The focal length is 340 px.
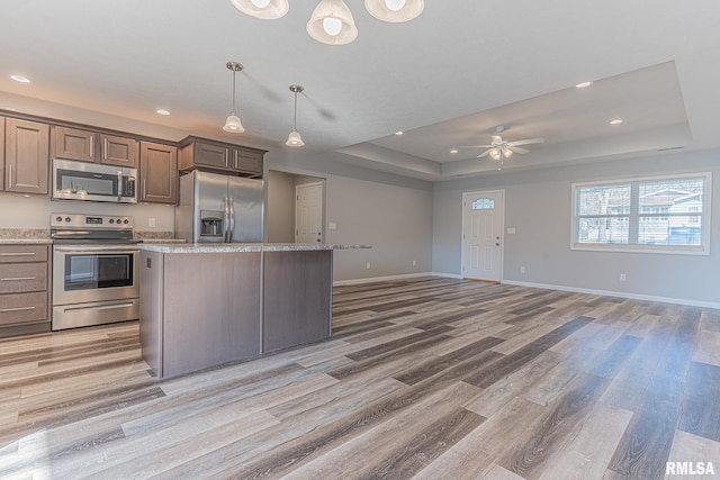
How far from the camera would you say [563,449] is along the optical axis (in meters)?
1.70

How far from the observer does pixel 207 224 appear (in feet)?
14.4

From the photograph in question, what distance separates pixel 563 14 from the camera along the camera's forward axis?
2.17 m

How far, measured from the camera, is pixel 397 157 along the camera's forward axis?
6996mm

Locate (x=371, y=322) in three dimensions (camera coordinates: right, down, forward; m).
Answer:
(0.14, 0.98, 4.01)

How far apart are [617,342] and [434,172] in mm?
5185

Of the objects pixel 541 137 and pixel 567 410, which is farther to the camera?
pixel 541 137

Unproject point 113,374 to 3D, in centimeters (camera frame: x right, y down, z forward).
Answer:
(-180, 99, 246)

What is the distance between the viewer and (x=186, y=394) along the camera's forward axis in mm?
2195

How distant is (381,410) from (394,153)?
5675 mm

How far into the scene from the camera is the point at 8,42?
2.60m

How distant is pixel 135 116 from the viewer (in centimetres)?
423

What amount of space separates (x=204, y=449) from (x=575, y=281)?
275 inches

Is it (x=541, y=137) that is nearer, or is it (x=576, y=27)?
(x=576, y=27)

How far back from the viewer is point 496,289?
6.67m

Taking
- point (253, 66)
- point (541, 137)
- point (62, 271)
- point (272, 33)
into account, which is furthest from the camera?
point (541, 137)

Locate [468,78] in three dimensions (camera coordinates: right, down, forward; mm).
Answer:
(993, -1482, 3082)

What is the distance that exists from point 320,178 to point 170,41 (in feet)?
13.4

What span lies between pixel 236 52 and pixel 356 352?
8.90 ft

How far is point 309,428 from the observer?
1.82 metres

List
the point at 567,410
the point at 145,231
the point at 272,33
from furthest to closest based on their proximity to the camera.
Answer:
the point at 145,231 > the point at 272,33 > the point at 567,410

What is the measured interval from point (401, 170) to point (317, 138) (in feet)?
8.90
